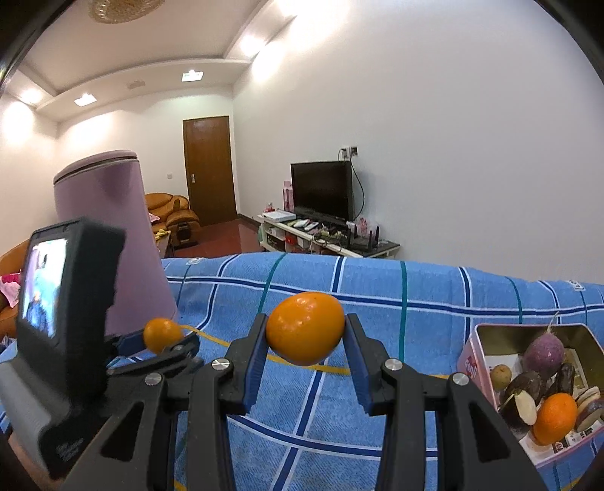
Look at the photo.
- Depth estimate for the spot at (201, 189), please. (in m) Tell me briefly.
- The camera sees the spot at (201, 189) at a depth of 3.78 meters.
- Depth estimate for the spot at (378, 169), please. (in m) Tell me briefly.
- The camera sees the spot at (378, 169) at a depth of 1.44 meters.
- Depth estimate for the spot at (491, 275), please. (in m) Tell me briefly.
- The camera sees the spot at (491, 275) at a depth of 0.22 meters.
